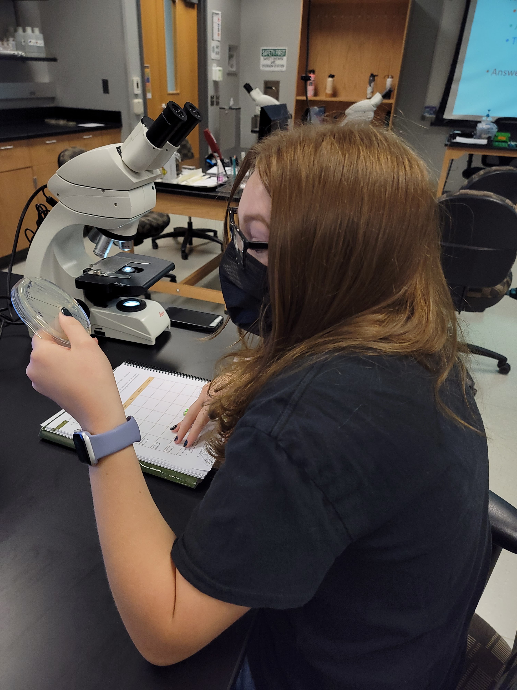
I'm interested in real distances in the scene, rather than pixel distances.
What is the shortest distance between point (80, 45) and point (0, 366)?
4358 millimetres

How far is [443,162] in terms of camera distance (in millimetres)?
3814

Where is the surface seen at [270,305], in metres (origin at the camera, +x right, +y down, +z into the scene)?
(0.02, -0.05, 0.62)

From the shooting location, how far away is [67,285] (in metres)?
1.18

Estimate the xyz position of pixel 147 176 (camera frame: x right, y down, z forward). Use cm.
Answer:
(-25, -38, 101)

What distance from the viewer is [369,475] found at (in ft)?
1.43

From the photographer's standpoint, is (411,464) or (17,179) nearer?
(411,464)

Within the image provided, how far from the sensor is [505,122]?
4.50 m

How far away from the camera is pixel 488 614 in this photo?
136 centimetres

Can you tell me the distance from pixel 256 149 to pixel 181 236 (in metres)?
3.83

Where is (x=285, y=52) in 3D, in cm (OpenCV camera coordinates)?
(31, -344, 530)

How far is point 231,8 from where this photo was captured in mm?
5168

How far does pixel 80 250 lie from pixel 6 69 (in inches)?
149

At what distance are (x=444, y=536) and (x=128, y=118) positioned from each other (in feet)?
15.6

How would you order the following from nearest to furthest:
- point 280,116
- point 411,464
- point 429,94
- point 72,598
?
point 411,464, point 72,598, point 280,116, point 429,94

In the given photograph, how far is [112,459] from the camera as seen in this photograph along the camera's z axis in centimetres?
55

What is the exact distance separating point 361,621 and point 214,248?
12.4 feet

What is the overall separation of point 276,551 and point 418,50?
5.59 meters

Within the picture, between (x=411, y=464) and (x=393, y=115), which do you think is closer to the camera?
(x=411, y=464)

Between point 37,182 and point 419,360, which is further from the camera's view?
point 37,182

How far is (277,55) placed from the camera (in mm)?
5359

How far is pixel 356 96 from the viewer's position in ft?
16.5

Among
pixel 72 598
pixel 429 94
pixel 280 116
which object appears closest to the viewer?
pixel 72 598
